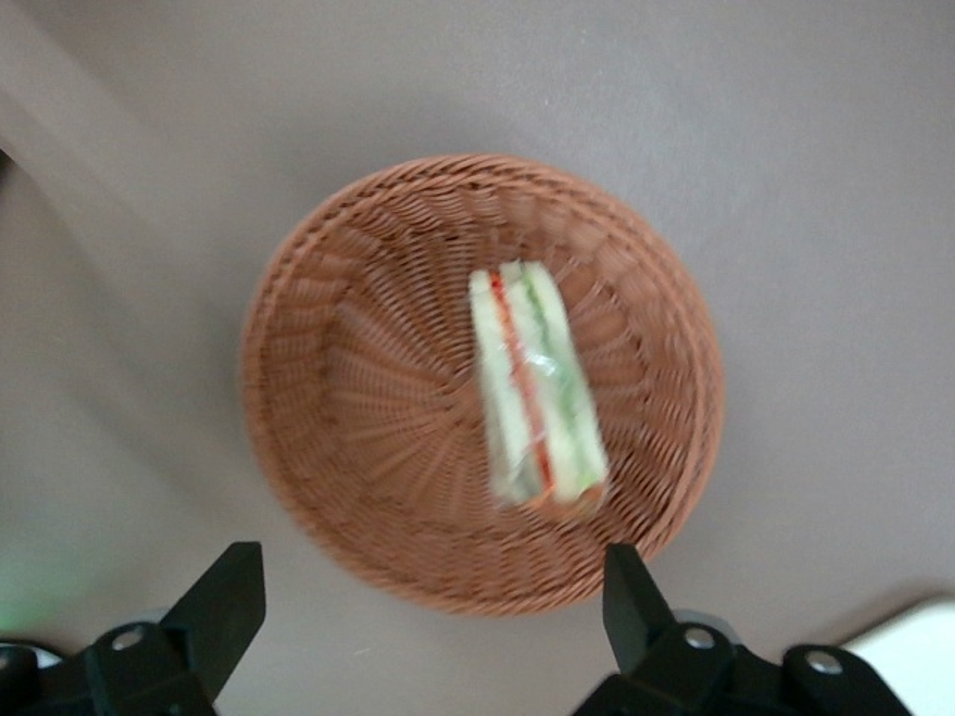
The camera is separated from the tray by 0.401 m.
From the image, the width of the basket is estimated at 0.289 m.
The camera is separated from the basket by 0.399 m.
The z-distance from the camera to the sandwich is 0.301 m.
